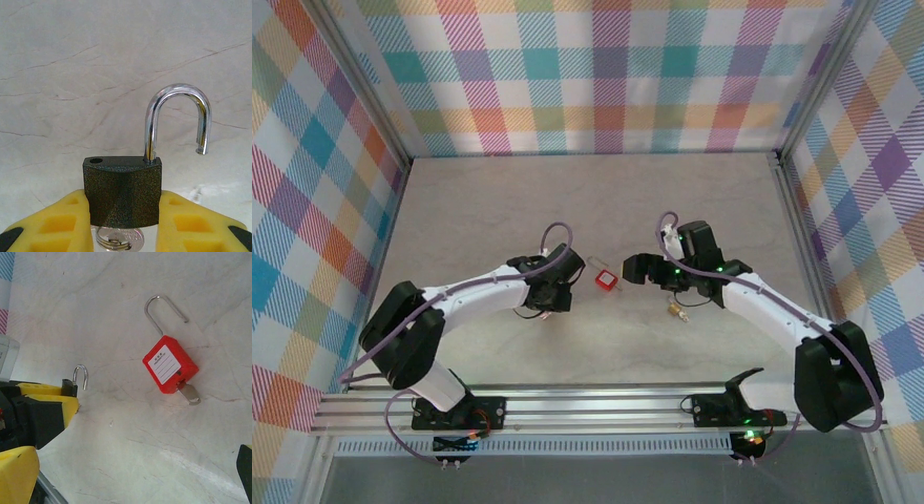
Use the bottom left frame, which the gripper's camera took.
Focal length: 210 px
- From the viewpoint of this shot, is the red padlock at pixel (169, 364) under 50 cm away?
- Yes.
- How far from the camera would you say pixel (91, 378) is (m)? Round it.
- Somewhere near 0.32 m.
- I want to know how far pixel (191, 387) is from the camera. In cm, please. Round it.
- Estimated at 20 cm.
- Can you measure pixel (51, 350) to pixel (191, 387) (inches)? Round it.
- The distance is about 12 in.
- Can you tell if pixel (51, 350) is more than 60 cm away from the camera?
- No.
